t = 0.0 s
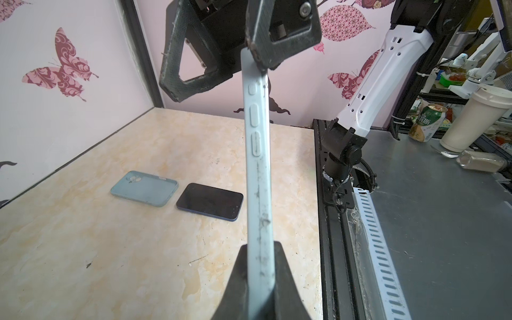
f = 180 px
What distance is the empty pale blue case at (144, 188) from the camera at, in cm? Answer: 45.4 cm.
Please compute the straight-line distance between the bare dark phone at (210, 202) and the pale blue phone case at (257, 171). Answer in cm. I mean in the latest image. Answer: 37.7 cm.
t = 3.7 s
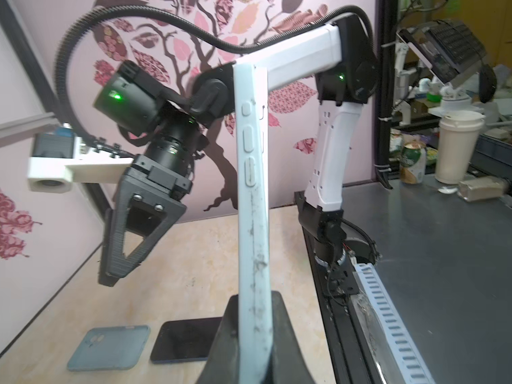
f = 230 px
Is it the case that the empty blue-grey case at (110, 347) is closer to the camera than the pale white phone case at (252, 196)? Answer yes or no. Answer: No.
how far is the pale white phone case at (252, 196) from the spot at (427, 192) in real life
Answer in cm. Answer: 77.8 cm.
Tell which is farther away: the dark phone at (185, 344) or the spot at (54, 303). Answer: The spot at (54, 303).
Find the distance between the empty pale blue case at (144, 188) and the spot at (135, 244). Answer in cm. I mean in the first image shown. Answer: 14.2 cm.
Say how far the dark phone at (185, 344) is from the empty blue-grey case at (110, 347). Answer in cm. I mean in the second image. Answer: 17.0 cm.
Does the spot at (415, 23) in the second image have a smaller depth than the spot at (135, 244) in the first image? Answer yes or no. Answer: No.
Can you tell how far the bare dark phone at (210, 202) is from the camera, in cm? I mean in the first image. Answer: 42.1 cm.
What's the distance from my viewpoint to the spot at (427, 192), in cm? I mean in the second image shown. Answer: 67.3 cm.
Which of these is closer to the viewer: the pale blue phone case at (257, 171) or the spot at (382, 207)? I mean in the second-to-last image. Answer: The pale blue phone case at (257, 171).
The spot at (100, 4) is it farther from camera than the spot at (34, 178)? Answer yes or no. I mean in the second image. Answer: Yes.
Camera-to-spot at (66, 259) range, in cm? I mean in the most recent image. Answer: 72.7 cm.
